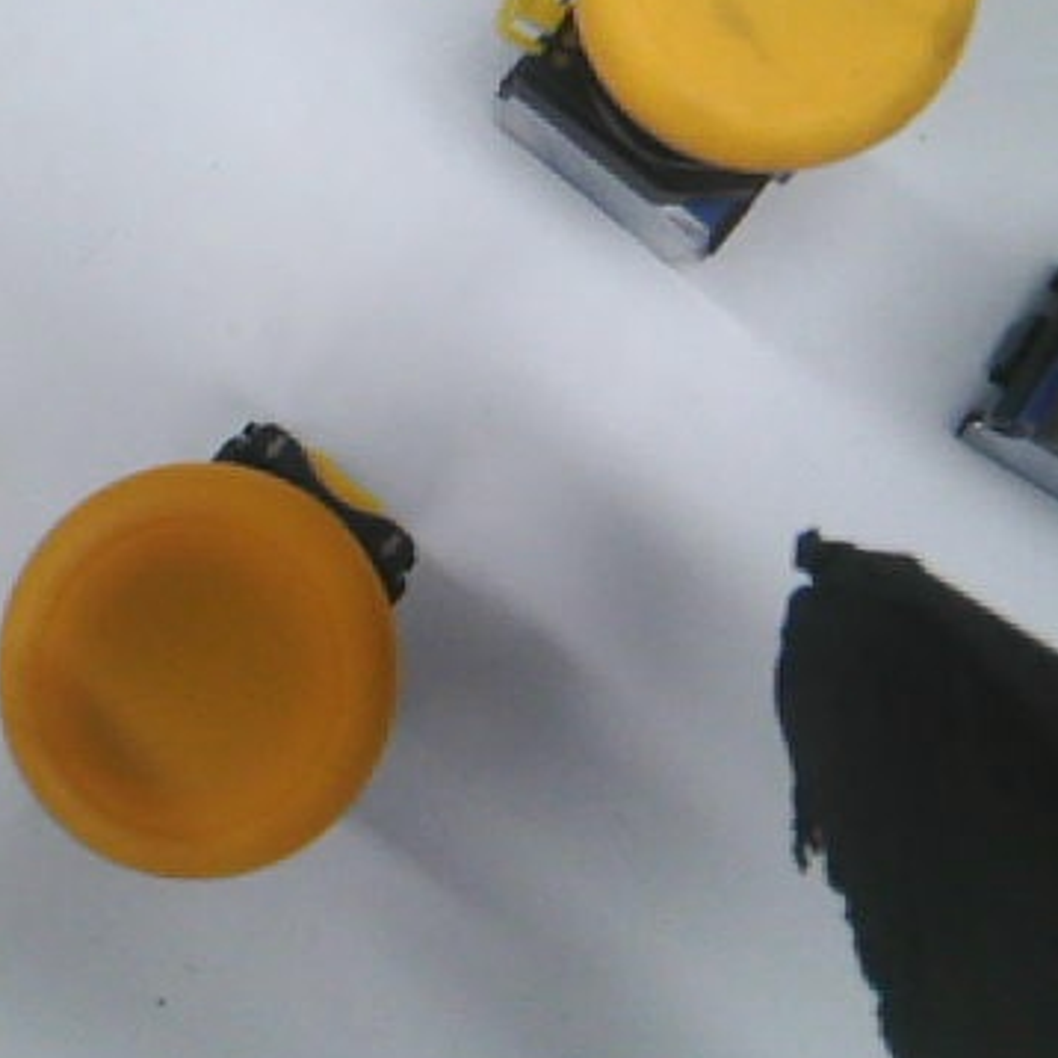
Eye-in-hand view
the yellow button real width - 38 mm
